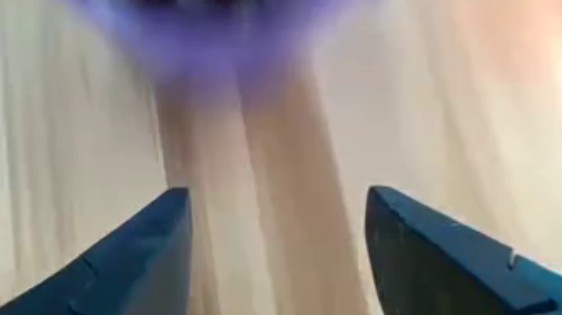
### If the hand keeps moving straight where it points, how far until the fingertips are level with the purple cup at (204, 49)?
Approximately 86 mm.

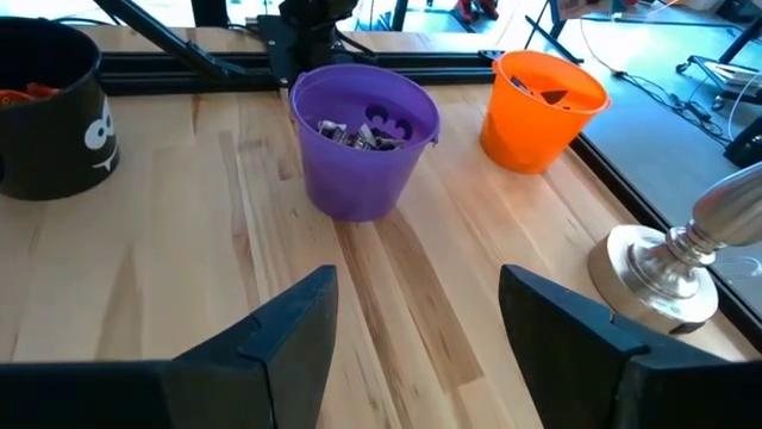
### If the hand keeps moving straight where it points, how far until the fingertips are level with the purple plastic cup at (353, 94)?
Approximately 369 mm.

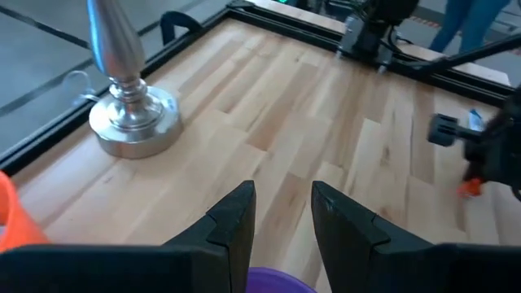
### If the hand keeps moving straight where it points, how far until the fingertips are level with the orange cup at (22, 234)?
Approximately 80 mm.

